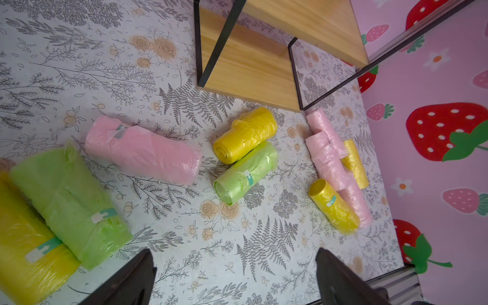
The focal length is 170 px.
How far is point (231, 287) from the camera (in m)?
0.281
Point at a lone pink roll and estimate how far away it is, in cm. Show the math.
Position in the image: (142, 150)
Edges: (135, 174), (150, 131)
Size in the image = sqrt((150 - 135)^2 + (174 - 131)^2) = 46 px
Real size: about 6.0 cm
Depth = focal length * real size / size in the image = 170 * 6.0 / 46 = 22.2 cm
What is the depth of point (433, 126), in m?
0.532
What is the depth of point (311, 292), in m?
0.347
